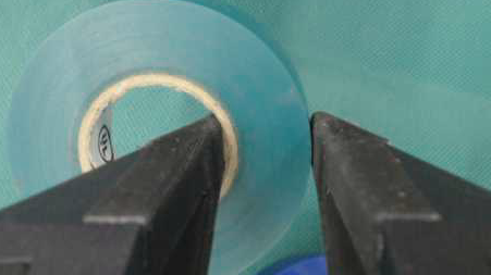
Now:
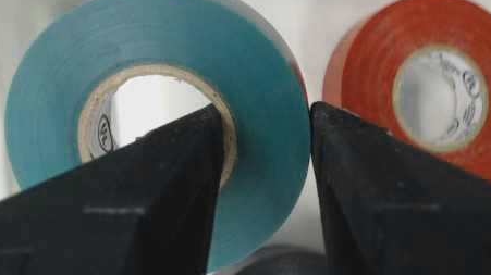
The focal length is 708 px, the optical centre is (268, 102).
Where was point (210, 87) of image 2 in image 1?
moved
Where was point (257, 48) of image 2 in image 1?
moved
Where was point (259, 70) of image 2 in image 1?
moved
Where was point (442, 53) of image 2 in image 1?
out of view
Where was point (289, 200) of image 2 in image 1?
moved
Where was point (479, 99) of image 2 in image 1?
out of view
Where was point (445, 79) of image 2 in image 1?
out of view
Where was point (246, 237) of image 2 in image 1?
moved
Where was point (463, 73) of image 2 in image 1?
out of view
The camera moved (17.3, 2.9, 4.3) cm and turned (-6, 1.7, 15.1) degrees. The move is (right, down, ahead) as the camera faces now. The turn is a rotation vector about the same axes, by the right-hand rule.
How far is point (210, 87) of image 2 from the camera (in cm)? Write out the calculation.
In image 1: it moved, so can't triangulate
Depth by eye ≈ 15.6 cm
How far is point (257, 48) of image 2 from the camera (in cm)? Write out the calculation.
In image 1: it moved, so can't triangulate
Depth by eye ≈ 15.5 cm
